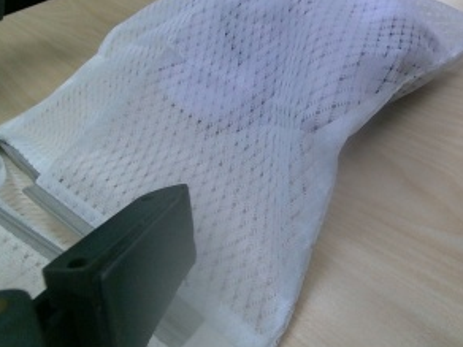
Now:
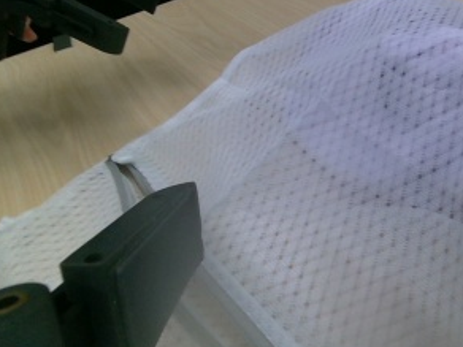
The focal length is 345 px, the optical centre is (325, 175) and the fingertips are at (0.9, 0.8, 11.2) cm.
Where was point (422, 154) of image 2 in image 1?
[254, 78]
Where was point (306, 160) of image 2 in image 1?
[160, 103]
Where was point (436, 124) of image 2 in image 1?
[264, 52]
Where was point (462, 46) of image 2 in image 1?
out of view
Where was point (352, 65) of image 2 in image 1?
[194, 14]
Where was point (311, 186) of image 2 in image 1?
[162, 120]
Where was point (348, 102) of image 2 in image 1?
[192, 46]
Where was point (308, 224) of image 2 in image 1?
[159, 151]
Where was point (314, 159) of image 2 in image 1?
[164, 98]
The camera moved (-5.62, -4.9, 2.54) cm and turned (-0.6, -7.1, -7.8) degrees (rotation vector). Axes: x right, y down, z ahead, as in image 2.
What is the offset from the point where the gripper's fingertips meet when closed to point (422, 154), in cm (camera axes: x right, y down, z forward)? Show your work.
Same point in image 1: (254, 78)
Lens distortion: small
Corrected for the turn = (254, 78) rotated by (0.6, 7.1, 7.8) degrees = (311, 70)
Disparity in x = 311 - 422 = -111 px
Pixels from centre = 311 - 325 = -14 px
Depth = (focal length × move right - pixels from centre × move ahead) / disparity = (345 × (-5.62) - (-14) × 2.54) / (-111) = (-1938.9 - (-35.56)) / (-111) = -1903.34 / (-111) = 17.1 cm
Right of the camera = (x - centre x) × depth / focal length = (422 - 325) × 17.1 / 345 = 4.8 cm
Down from the camera = (y - centre y) × depth / focal length = (154 - 175) × 17.1 / 345 = -1.0 cm
From the fingertips = (right, down, depth) - fingertips = (4.8, -1.0, 17.1) - (0.9, 0.8, 11.2) = (3.9, -1.8, 5.9) cm
Between the fingers? no
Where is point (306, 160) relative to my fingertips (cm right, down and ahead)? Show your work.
Same point in image 1: (160, 103)
Lens distortion: small
Corrected for the turn = (160, 103) rotated by (0.6, 7.1, 7.8) degrees = (220, 85)
Disparity in x = 220 - 306 = -86 px
Pixels from centre = 220 - 325 = -105 px
Depth = (focal length × move right - pixels from centre × move ahead) / disparity = (345 × (-5.62) - (-105) × 2.54) / (-86) = (-1938.9 - (-266.7)) / (-86) = -1672.2 / (-86) = 19.4 cm
Right of the camera = (x - centre x) × depth / focal length = (306 - 325) × 19.4 / 345 = -1.1 cm
Down from the camera = (y - centre y) × depth / focal length = (160 - 175) × 19.4 / 345 = -0.8 cm
From the fingertips = (right, down, depth) - fingertips = (-1.1, -0.8, 19.4) - (0.9, 0.8, 11.2) = (-2.0, -1.6, 8.2) cm
Between the fingers? no
